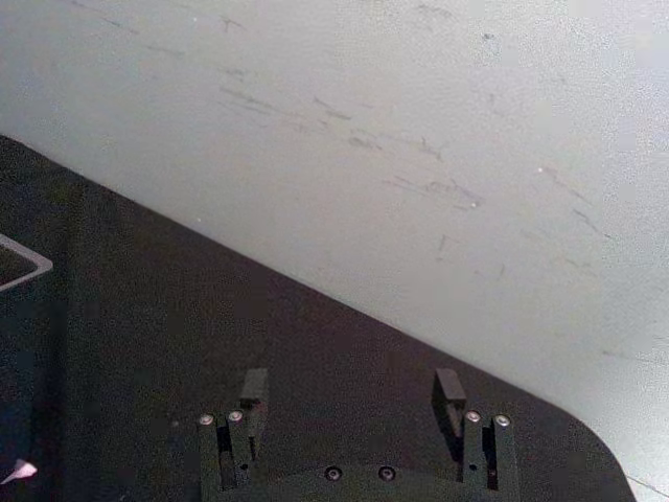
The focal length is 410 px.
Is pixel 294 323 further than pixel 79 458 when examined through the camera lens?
Yes

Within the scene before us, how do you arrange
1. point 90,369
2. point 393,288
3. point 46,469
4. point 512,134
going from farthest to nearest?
point 393,288 → point 512,134 → point 90,369 → point 46,469

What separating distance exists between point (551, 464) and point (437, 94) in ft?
1.096

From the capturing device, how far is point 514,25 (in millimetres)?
323

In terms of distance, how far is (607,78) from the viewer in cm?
31.8

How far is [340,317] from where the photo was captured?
417 millimetres

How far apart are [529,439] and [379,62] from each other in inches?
14.23

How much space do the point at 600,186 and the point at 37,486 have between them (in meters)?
0.441

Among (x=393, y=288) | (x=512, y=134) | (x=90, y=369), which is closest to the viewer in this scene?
(x=90, y=369)

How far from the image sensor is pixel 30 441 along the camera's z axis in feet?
0.747

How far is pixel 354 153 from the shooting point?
0.396 meters

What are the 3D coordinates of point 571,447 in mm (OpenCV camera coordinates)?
(220, 180, 375)

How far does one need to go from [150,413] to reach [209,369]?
0.053 meters

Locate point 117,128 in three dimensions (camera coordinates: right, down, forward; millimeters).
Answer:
(-241, -138, 459)

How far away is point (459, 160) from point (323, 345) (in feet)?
0.681

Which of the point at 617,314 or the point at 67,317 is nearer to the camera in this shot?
the point at 67,317

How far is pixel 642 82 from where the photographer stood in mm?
313

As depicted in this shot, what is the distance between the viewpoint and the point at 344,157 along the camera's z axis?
0.400 m

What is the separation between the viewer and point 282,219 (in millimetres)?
442

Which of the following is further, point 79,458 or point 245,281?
point 245,281

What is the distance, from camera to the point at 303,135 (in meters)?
0.404

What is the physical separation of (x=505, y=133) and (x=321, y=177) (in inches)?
6.83

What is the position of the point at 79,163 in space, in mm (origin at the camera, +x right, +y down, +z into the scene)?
(-303, -105, 492)
